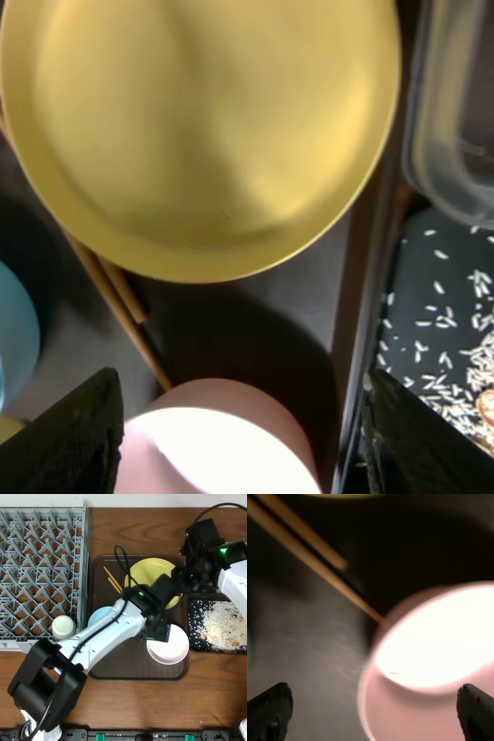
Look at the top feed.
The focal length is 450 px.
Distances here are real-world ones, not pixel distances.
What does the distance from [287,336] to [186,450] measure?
9.9 cm

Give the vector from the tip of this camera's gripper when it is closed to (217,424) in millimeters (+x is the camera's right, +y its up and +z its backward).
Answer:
(-15, -67, -160)

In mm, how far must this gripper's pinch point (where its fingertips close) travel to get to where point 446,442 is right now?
43

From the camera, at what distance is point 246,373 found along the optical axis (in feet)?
0.805

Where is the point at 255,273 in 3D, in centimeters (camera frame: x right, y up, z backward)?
(0.4, -1.3, -21.0)

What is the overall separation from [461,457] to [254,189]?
0.550ft

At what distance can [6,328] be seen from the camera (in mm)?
230

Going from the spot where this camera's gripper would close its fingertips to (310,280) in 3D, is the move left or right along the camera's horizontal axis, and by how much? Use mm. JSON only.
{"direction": "right", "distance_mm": 34}

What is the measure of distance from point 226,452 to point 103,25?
239 millimetres

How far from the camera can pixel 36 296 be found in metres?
0.265

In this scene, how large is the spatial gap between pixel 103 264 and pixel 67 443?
188mm

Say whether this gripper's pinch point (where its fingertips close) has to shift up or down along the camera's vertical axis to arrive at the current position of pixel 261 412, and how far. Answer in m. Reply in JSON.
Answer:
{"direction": "down", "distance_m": 0.049}

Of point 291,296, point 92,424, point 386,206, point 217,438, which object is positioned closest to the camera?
point 92,424

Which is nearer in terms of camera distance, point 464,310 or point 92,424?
point 92,424

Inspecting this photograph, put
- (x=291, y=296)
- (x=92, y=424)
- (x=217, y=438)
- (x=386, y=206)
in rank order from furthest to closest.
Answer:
1. (x=217, y=438)
2. (x=291, y=296)
3. (x=386, y=206)
4. (x=92, y=424)

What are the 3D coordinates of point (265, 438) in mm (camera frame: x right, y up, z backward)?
(9, -89, -207)

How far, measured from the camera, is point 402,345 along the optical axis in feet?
0.739

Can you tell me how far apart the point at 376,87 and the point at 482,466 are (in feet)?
0.520

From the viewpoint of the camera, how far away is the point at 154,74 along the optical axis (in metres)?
0.216

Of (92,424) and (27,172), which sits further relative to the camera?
(27,172)

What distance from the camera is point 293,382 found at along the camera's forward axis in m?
0.240

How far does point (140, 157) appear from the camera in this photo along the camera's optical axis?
8.95 inches

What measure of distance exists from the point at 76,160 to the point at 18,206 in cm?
5.0

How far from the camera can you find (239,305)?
237mm

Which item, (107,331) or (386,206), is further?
(107,331)

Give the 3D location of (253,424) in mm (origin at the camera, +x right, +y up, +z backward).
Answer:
(3, -84, -210)

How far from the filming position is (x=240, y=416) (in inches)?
8.45
